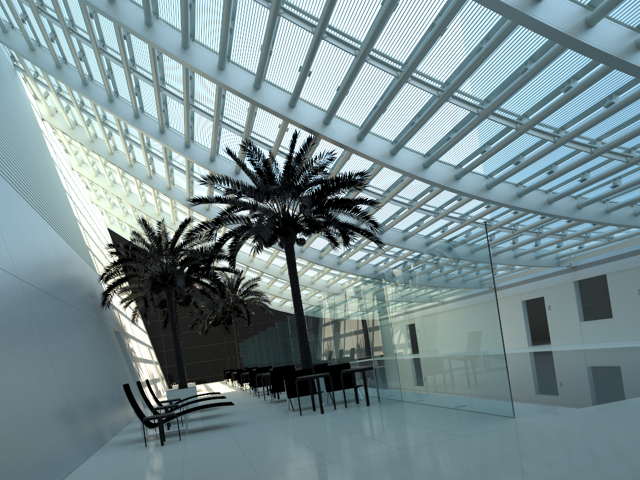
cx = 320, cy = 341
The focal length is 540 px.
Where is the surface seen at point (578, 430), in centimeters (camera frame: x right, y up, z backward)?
(278, -96, -586)

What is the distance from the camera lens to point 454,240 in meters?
8.12

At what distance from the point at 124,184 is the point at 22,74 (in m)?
7.01

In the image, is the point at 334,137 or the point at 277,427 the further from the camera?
the point at 334,137

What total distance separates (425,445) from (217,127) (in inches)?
536

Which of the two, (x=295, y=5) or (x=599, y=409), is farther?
(x=295, y=5)

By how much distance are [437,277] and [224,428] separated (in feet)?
16.8

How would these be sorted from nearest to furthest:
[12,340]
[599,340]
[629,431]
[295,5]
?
[629,431]
[12,340]
[295,5]
[599,340]

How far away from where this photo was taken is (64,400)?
920 cm

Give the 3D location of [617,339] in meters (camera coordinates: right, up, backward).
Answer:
(11.43, 0.09, -20.91)

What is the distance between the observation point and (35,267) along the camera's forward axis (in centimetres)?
1097

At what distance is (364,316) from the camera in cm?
1268

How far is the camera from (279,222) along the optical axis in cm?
1404

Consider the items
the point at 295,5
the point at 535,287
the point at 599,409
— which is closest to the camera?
the point at 599,409

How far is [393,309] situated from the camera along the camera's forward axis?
1084 centimetres

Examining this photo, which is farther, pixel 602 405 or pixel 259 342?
pixel 259 342

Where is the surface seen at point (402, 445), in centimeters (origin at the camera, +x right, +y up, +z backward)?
(98, -123, -643)

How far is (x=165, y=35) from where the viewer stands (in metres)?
13.1

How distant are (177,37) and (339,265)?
14.5 metres

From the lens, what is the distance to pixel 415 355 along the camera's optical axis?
398 inches

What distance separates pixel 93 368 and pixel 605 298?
22.2 meters

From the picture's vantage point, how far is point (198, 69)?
13.3 m

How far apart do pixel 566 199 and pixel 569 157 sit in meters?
2.41
